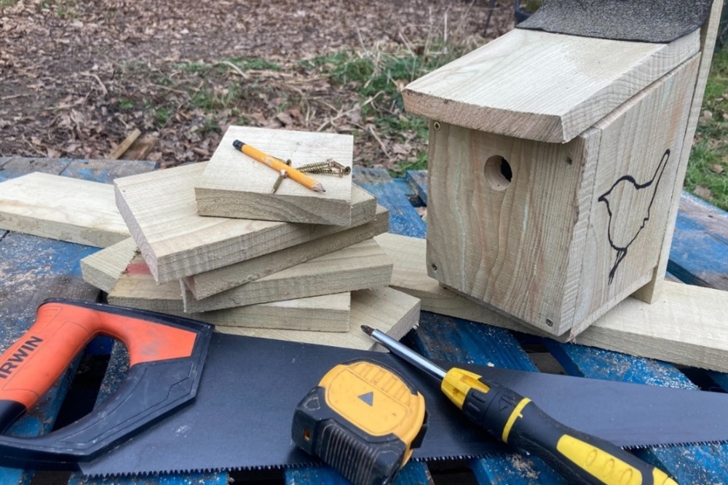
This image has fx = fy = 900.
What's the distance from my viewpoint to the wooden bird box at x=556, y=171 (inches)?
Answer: 30.1
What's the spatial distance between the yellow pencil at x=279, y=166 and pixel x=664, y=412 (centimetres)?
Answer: 40.7
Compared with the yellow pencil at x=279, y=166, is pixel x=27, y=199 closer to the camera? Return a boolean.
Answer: False
